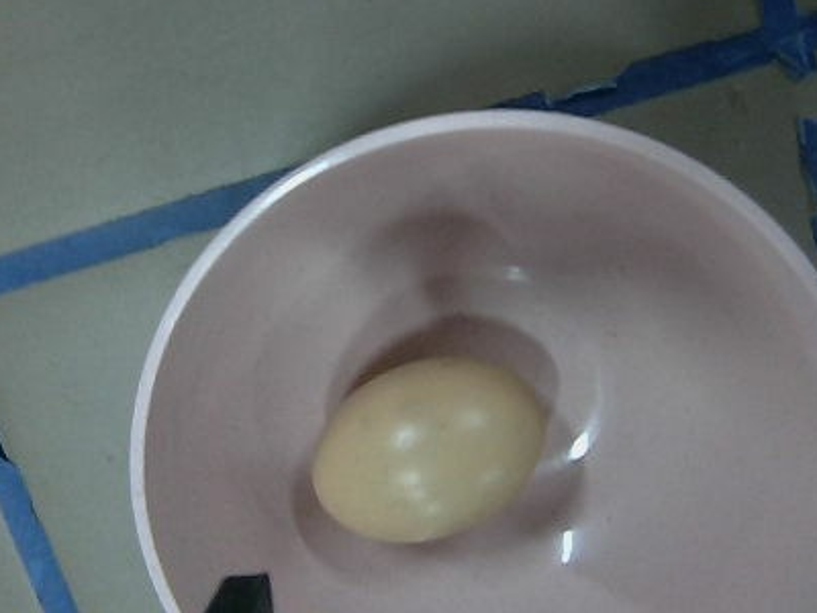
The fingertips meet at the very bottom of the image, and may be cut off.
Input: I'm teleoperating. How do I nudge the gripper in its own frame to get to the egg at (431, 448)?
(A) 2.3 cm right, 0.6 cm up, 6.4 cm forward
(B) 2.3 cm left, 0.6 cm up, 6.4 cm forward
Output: (B)
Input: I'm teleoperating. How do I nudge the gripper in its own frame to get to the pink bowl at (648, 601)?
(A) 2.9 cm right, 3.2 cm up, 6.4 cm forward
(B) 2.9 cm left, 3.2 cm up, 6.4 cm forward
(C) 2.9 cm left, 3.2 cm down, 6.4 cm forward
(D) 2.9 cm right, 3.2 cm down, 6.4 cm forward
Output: (D)
